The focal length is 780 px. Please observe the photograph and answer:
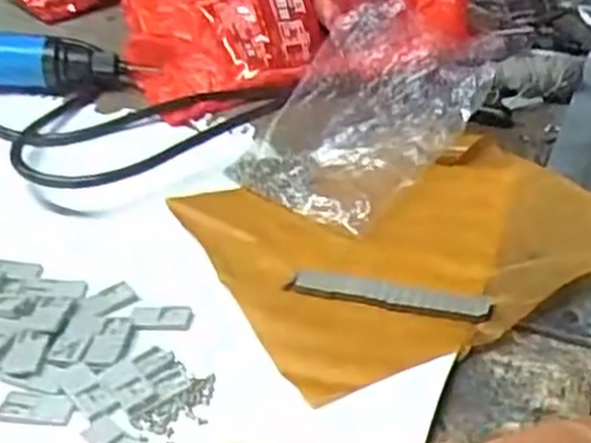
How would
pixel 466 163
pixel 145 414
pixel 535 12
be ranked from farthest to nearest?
pixel 535 12 > pixel 466 163 > pixel 145 414

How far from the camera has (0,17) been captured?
75.2 centimetres

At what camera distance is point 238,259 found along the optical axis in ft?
1.351

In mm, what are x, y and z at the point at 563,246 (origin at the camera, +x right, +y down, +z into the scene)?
(135, 13, 383)

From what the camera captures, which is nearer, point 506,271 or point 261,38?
point 506,271

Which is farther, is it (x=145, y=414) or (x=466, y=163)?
(x=466, y=163)

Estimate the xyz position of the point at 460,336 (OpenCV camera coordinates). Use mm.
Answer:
(73, 52, 345)

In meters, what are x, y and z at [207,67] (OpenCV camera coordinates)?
(-0.064, -0.114, 0.592)

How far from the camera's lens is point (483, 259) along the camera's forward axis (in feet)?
1.293

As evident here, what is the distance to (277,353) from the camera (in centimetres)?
34.6

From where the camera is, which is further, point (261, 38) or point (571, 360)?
point (261, 38)

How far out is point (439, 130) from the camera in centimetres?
46.8

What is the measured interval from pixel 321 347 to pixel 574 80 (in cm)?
30.7

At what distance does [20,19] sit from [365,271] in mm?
497

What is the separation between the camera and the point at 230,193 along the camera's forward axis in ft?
1.547

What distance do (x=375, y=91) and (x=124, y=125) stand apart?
0.172 m

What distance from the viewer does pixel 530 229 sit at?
15.84 inches

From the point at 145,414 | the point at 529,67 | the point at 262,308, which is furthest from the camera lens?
the point at 529,67

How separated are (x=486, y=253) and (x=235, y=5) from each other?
31.5 cm

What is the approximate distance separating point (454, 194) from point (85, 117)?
0.270m

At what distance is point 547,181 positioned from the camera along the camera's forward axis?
1.416 ft

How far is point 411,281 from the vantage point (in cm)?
38.5

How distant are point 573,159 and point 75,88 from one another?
35.4 centimetres
